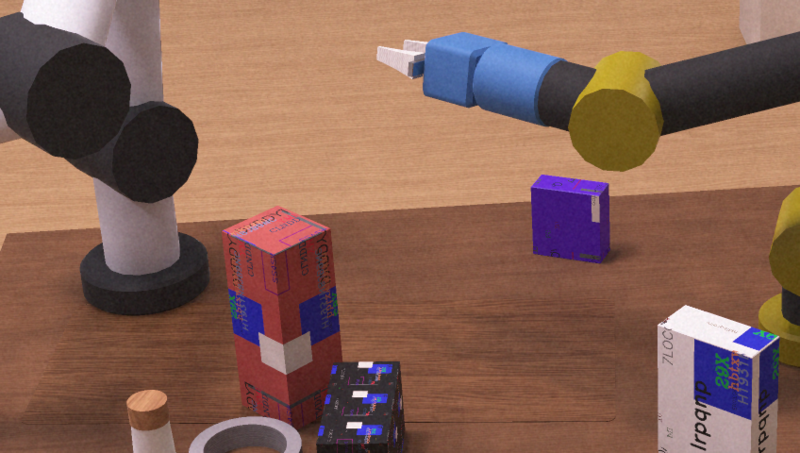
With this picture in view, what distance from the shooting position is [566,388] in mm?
1854

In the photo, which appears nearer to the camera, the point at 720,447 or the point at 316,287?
the point at 720,447

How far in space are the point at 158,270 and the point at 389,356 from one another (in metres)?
0.283

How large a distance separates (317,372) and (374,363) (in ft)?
0.225

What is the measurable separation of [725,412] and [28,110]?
0.635 metres

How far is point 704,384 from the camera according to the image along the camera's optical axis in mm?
1595

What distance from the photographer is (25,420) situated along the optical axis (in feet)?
6.122

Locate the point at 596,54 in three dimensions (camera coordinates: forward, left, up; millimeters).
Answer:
(4400, -445, 390)

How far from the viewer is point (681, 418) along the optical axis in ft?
5.339

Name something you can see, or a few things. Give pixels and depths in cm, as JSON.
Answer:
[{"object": "box", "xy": [363, 409], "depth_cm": 170.5}]

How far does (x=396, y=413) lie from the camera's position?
1.736 metres

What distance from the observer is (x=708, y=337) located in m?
1.580

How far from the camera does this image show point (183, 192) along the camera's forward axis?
3.894m

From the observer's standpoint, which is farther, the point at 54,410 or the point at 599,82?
the point at 54,410

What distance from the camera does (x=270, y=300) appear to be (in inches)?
69.34

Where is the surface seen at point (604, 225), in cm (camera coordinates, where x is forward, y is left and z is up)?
(206.6, -21.7, 0.2)

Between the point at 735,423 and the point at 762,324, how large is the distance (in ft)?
1.003

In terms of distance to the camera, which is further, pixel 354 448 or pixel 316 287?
pixel 316 287
